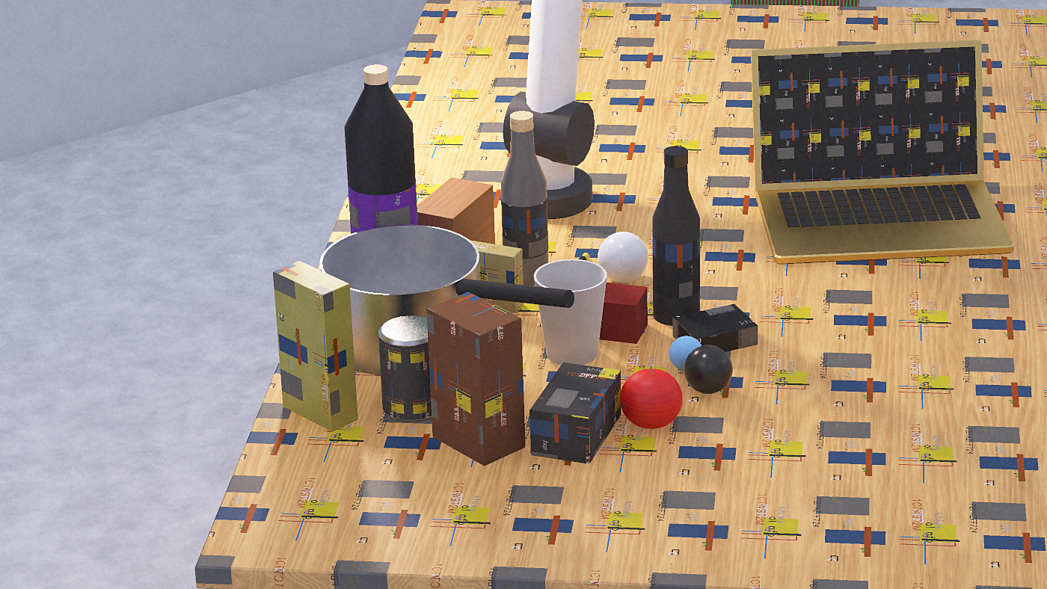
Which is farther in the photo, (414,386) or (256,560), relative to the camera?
(414,386)

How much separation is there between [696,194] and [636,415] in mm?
688

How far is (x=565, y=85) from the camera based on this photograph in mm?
3832

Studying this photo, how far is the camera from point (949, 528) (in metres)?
3.134

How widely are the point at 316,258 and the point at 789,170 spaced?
204.1 cm

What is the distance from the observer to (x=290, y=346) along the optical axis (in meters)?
3.370

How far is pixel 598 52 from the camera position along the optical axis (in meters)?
4.424

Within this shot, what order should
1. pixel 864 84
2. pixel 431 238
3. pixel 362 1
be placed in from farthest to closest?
1. pixel 362 1
2. pixel 864 84
3. pixel 431 238

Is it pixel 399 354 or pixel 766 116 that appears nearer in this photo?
pixel 399 354

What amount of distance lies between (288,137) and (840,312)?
292.4 centimetres

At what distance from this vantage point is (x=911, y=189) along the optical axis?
390.5 centimetres

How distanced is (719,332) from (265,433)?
1.913ft

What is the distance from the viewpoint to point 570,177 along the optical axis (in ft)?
12.778

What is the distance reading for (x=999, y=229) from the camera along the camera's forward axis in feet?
12.425

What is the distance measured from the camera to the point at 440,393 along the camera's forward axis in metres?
3.305

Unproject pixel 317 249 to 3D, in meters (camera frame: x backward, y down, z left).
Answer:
(-5.831, -0.094, 0.427)

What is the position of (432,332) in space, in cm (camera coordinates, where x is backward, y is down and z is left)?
(-327.7, 4.5, 10.6)
